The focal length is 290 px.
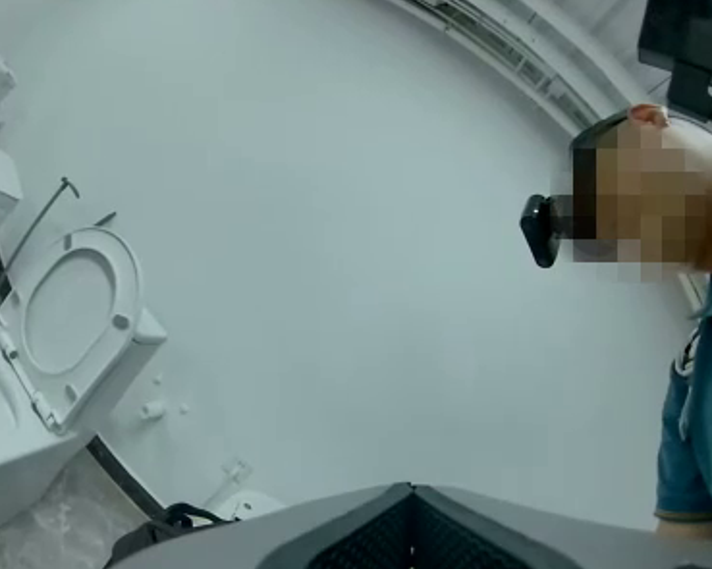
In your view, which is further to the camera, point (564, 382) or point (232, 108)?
point (232, 108)

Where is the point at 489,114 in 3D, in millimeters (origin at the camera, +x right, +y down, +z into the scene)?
(602, -848, 1262)

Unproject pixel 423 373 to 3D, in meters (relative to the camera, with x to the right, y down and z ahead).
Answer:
(0.236, 0.312, 0.975)

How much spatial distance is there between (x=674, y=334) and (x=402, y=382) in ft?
5.304

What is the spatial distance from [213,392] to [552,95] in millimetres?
1967

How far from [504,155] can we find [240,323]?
4.302 feet

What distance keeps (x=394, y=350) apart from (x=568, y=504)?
3.525 feet

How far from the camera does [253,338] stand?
38.86 inches

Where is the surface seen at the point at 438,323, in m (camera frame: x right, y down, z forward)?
(0.300, 0.136, 1.023)

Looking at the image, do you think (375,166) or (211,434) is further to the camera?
(375,166)

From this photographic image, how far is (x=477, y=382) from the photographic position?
97.0cm

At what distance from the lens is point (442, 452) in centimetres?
90.0

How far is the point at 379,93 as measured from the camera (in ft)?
4.109

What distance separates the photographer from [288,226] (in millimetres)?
1089

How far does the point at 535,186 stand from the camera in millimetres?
1188

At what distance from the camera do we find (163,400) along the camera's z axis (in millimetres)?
921

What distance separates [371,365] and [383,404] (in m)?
0.142

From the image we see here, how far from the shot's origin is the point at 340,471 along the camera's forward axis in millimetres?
877

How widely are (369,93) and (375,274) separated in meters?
0.851

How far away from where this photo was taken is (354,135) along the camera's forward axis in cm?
119.2
